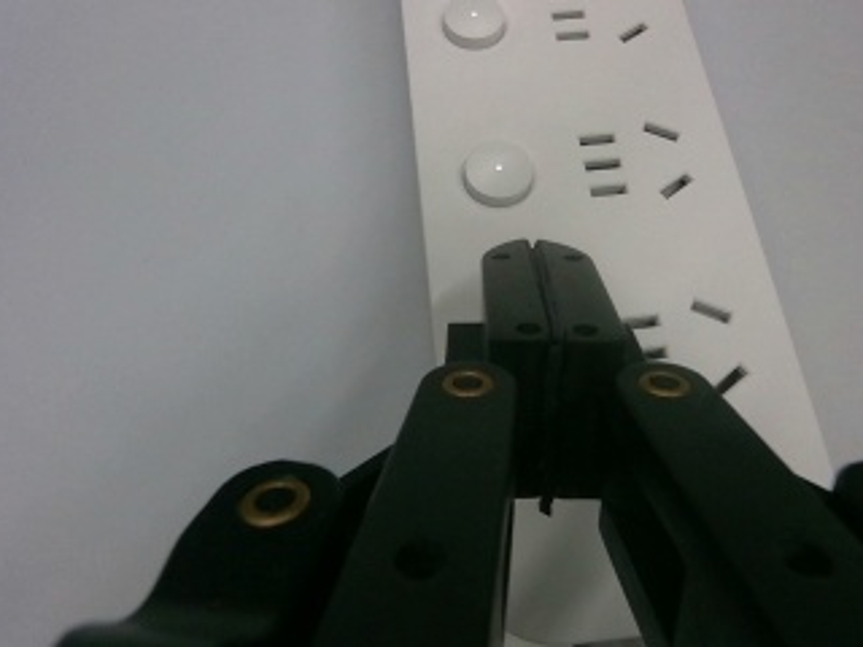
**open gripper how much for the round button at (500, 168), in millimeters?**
14 mm

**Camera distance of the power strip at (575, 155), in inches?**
5.0 in

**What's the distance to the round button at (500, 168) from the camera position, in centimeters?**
12.4 cm

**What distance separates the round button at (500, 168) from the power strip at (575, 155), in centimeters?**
1.7 cm

